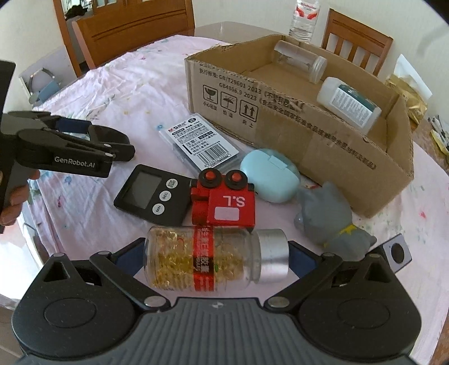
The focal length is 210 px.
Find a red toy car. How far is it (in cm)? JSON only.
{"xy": [223, 199], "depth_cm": 15.6}
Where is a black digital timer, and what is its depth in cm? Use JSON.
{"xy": [156, 195], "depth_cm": 17.8}
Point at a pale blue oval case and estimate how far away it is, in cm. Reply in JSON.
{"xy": [275, 176], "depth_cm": 17.7}
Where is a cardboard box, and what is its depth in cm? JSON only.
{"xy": [262, 103], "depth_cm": 17.0}
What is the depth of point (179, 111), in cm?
25.2
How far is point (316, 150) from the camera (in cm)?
16.7
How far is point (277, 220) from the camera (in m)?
0.177
